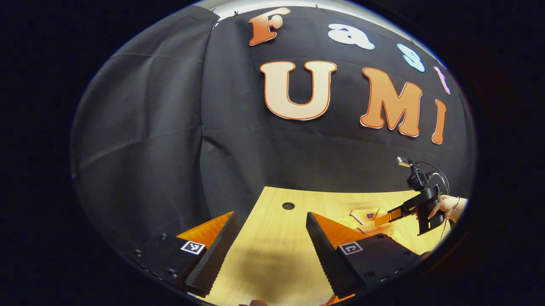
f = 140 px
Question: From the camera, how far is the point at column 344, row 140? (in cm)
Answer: ~54.8 cm

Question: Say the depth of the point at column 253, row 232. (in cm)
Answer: ~41.6 cm

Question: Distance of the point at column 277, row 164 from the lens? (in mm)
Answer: ~693 mm

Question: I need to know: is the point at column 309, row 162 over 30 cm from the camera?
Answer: Yes

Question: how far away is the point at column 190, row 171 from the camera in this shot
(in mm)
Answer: ~520 mm

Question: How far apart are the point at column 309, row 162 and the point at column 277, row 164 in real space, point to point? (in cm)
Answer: ~16.0 cm

